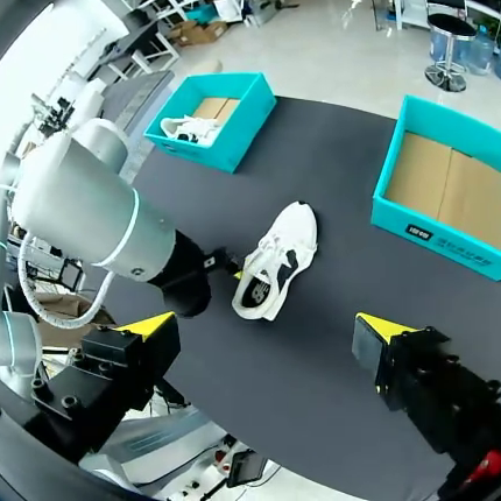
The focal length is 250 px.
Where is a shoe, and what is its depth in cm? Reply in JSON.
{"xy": [284, 253], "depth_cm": 50.6}
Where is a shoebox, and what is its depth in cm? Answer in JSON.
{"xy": [232, 98], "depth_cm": 83.7}
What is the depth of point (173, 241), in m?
0.280
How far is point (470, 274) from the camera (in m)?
0.411
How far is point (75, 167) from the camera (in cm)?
15.5
